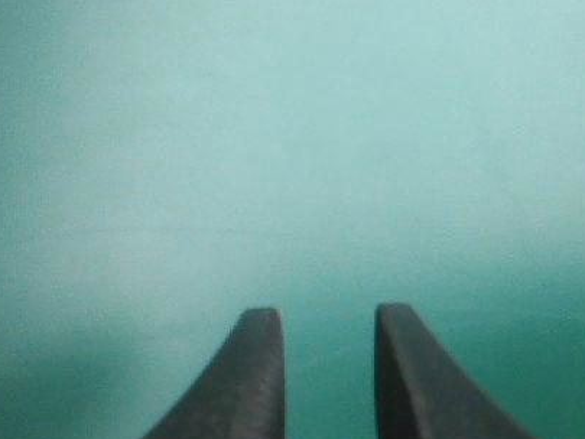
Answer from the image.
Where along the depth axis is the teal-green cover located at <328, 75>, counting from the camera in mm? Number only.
254

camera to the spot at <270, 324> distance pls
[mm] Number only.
110

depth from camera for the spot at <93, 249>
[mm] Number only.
215

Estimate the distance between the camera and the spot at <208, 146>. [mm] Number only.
233

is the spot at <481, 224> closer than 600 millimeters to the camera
Yep.

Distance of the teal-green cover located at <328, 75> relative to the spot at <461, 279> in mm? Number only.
90

